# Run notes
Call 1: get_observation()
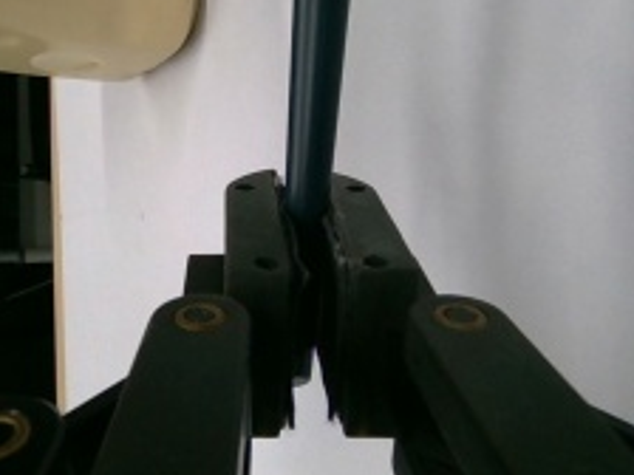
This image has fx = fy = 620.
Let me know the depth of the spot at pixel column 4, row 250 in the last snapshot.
Close to 154.6 cm.
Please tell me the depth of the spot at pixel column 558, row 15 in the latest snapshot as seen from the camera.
Estimated at 13.4 cm.
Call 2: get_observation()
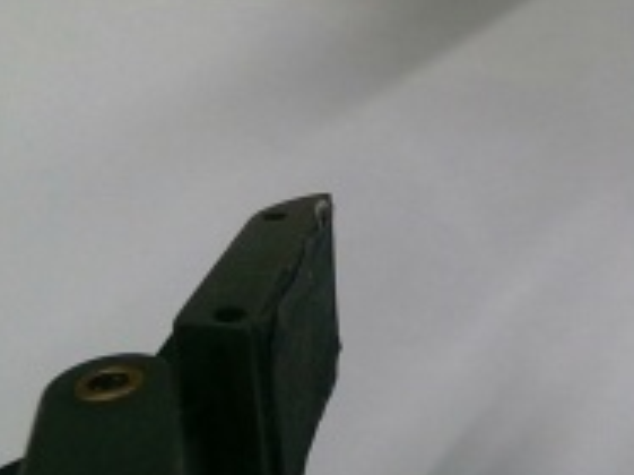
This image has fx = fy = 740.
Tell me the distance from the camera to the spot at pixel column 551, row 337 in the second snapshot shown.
I'd estimate 16.0 cm.
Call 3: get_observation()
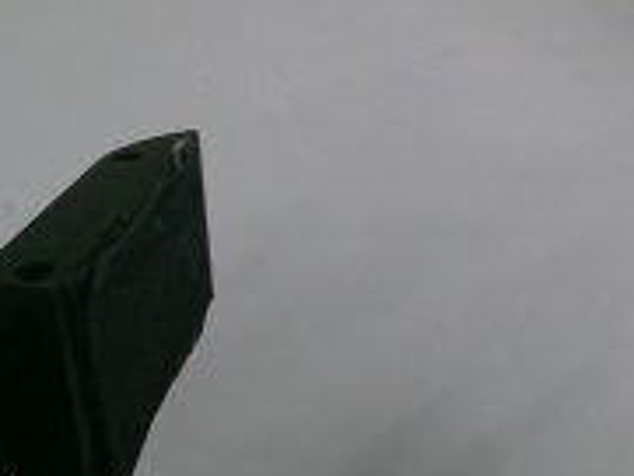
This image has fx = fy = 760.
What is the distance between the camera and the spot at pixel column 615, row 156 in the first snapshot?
12.5 cm, roughly.
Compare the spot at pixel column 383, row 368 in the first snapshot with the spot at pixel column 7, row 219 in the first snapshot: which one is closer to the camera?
The spot at pixel column 383, row 368 in the first snapshot, I think.
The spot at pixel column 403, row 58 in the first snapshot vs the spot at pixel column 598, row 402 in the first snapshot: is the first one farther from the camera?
Yep.
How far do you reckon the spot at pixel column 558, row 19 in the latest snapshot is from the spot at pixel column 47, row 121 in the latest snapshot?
Estimated: 14.4 cm.
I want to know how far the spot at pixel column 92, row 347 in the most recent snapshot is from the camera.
About 7.4 cm from the camera.
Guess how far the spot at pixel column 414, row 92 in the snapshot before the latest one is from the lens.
I'd estimate 21.3 cm.
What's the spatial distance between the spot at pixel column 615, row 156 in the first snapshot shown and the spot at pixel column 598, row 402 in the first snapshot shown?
Best guess: 4.9 cm.
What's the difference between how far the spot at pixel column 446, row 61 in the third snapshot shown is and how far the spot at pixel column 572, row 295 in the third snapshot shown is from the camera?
Roughly 4.1 cm farther from the camera.
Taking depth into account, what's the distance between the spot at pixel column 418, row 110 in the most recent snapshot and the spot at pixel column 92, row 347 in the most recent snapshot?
My estimate is 13.6 cm.
